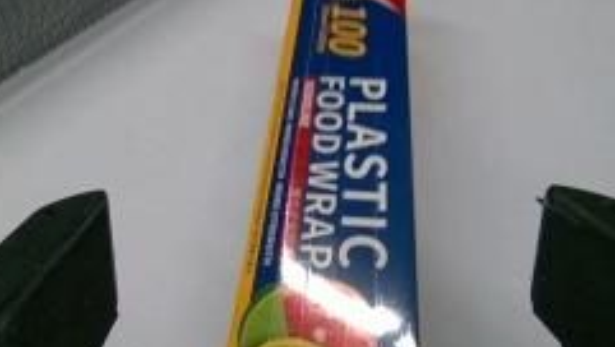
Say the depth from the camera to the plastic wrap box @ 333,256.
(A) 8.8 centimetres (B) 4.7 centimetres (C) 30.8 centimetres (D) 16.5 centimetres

(D) 16.5 centimetres

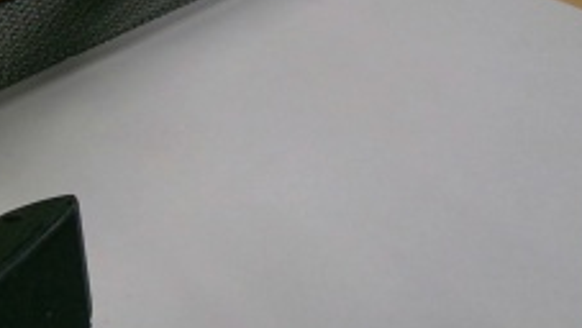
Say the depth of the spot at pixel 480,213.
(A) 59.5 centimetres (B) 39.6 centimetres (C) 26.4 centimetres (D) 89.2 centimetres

(C) 26.4 centimetres

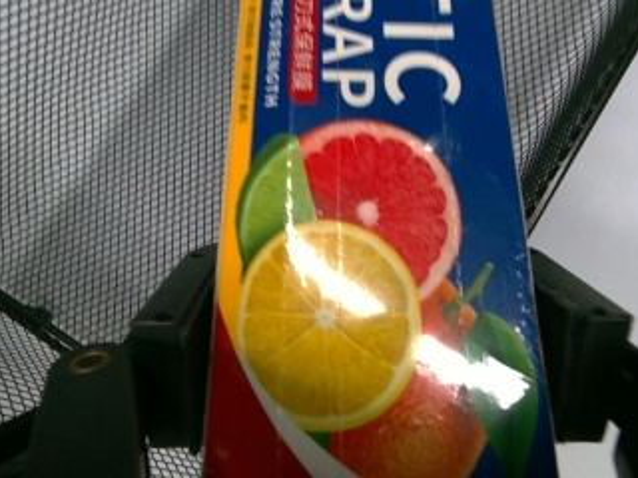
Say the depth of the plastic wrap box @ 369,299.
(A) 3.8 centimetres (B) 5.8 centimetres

(B) 5.8 centimetres

